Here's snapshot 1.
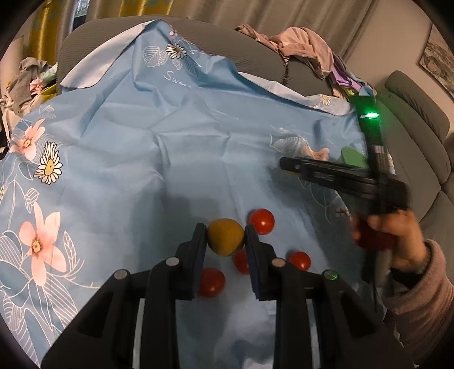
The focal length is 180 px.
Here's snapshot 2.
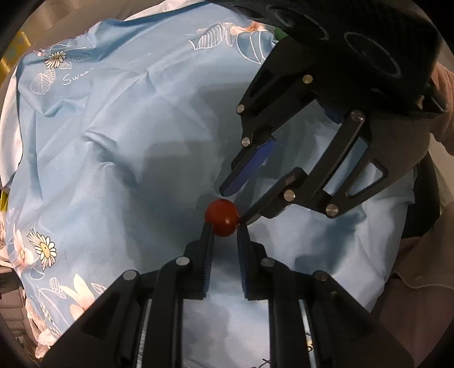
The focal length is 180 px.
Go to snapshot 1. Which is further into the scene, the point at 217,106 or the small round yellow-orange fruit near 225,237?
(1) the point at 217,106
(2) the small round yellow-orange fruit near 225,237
(1) the point at 217,106
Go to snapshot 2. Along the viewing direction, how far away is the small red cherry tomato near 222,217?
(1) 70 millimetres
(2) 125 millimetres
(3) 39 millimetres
(2) 125 millimetres
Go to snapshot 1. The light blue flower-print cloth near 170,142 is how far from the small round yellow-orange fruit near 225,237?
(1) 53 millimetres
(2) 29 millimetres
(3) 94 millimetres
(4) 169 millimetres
(4) 169 millimetres
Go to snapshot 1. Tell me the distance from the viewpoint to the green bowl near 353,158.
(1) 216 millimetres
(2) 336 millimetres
(2) 336 millimetres
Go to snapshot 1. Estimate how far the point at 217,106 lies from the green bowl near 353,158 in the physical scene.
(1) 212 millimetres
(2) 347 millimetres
(2) 347 millimetres
